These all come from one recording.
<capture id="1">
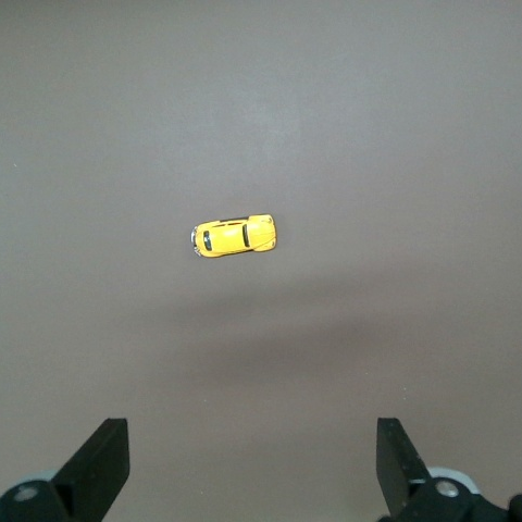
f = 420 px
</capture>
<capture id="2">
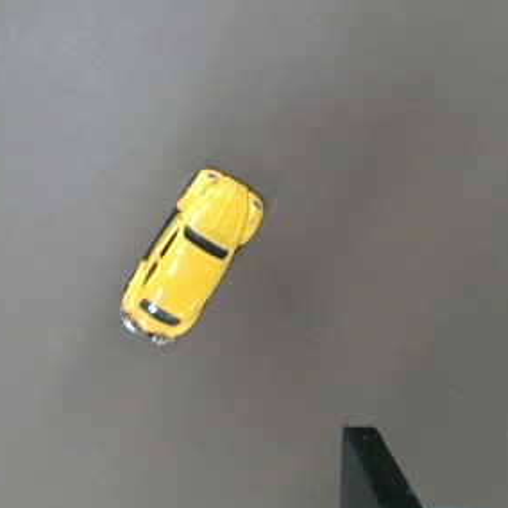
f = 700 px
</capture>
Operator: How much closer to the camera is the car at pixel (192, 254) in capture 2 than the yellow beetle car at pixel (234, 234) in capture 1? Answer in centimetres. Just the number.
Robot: 13.9
